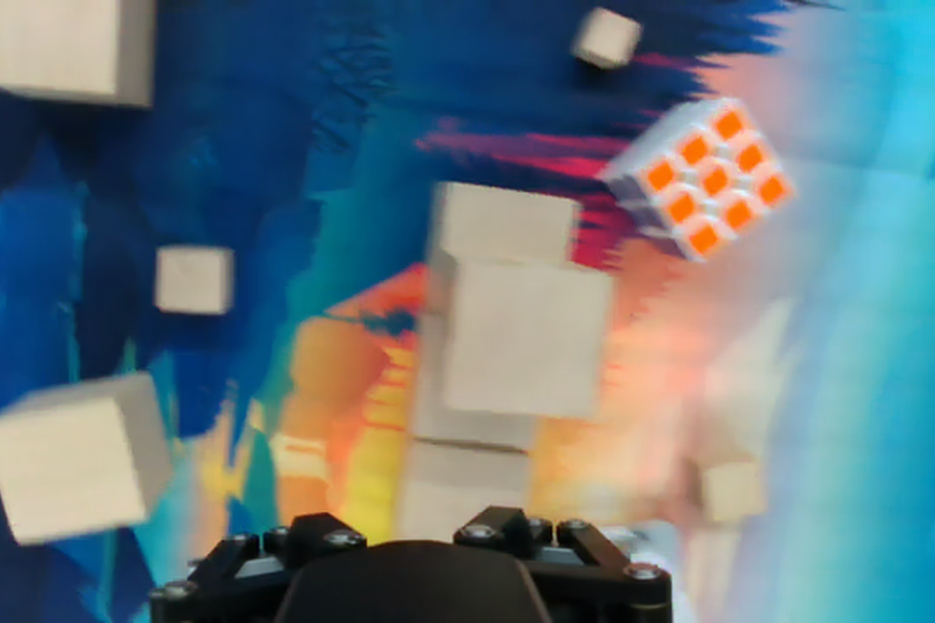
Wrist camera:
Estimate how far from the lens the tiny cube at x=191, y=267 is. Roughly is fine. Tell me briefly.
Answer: It's roughly 0.38m from the lens.
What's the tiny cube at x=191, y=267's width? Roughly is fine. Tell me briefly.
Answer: The tiny cube at x=191, y=267: about 0.03m.
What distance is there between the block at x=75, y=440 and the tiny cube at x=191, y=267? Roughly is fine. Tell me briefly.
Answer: Roughly 0.09m.
